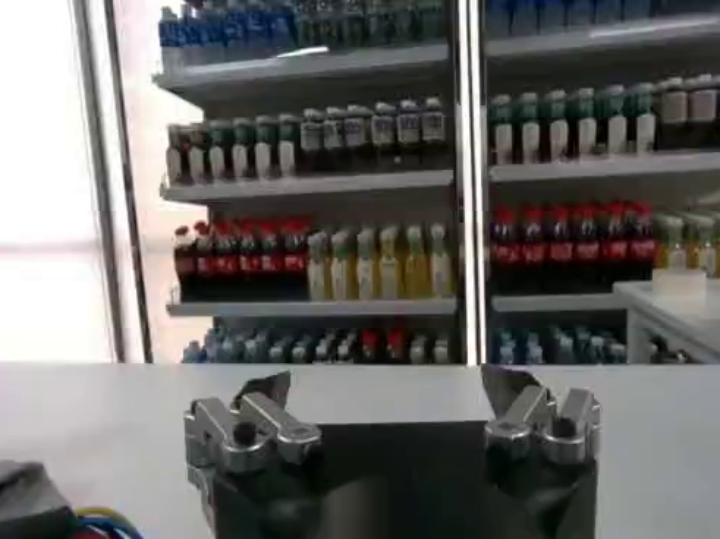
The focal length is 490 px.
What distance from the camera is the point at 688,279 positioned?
963 millimetres

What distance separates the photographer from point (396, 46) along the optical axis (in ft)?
4.60

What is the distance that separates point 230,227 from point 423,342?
71.3cm

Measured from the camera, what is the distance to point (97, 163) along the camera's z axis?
2242 mm

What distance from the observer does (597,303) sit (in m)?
1.25

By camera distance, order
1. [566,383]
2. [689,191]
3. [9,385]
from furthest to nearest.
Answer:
1. [689,191]
2. [9,385]
3. [566,383]

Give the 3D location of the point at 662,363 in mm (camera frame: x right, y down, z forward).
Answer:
(811, 253, 1262)

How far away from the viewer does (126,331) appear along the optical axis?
2.31 m

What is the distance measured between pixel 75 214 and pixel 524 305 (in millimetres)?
2070

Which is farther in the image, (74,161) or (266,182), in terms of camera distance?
(74,161)

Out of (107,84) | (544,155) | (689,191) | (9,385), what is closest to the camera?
(9,385)

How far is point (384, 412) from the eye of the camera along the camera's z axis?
20.09 inches

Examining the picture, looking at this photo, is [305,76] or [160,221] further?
[160,221]

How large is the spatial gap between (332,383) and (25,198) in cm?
238.5

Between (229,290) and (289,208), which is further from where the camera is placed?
(289,208)

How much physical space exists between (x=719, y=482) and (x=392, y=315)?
123.2 cm

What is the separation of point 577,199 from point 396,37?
764 millimetres

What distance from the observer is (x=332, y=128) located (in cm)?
142.6

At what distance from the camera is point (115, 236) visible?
228.0 cm

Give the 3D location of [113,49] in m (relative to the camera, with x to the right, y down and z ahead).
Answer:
(-0.697, -0.624, 1.400)

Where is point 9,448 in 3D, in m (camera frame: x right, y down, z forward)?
(-0.341, 0.175, 0.477)

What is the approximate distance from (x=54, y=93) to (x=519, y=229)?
7.033 feet

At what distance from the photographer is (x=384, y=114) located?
4.636ft
